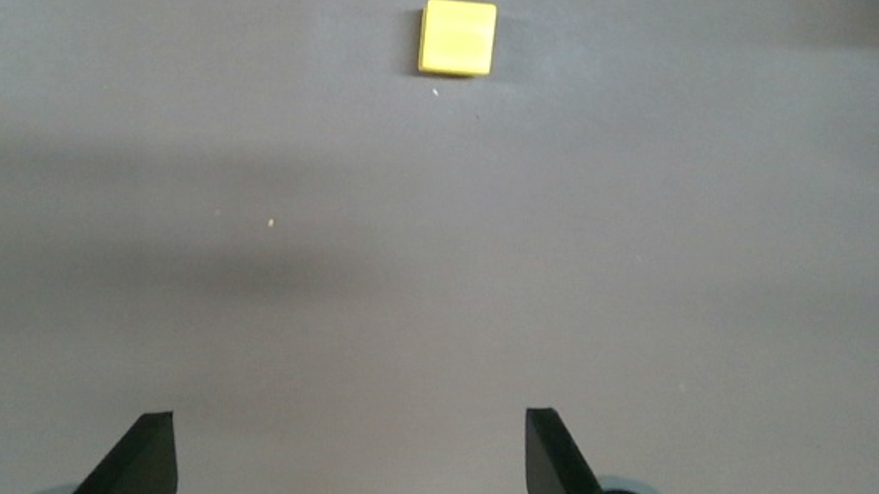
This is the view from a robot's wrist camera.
Input: What forward advance puts the fingertips level with the block @ (457,39)?
A. 0.192m
B. 0.285m
Output: B
Input: The block @ (457,39) — how much sideways and how much up or down to line up?
A. 0.062m right, 0.147m up
B. 0.062m right, 0.147m down
C. 0.062m left, 0.147m down
D. 0.062m left, 0.147m up
Output: A
